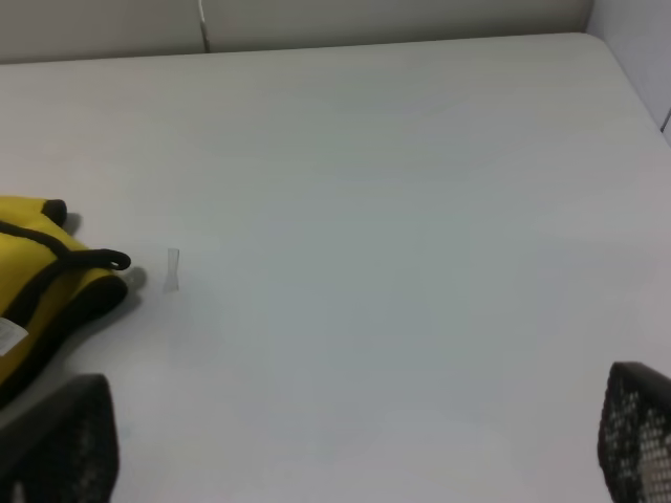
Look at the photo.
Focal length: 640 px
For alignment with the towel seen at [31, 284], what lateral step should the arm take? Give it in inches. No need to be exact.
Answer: 7 inches left, roughly.
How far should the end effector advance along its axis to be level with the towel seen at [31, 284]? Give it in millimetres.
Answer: The towel seen at [31, 284] is 255 millimetres ahead.
